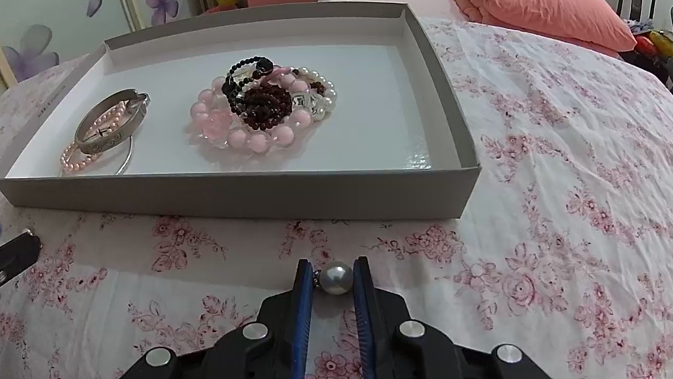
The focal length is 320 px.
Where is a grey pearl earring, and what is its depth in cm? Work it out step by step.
Position in the image: (336, 279)
Opposite edges: (335, 261), (335, 295)
Size in the image = 295 - 261 = 34 px
Actual size ≈ 1.3 cm
Distance = focal length · actual size / size in the image = 320 · 1.3 / 34 = 12.2 cm
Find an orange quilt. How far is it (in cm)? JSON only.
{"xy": [546, 3], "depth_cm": 78.2}
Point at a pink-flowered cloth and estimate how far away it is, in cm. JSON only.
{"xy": [566, 267], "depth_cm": 12.3}
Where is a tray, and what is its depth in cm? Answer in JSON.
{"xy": [240, 195], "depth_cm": 13.2}
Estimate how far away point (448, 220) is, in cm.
14.6
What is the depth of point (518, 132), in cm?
18.4
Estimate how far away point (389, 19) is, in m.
0.26
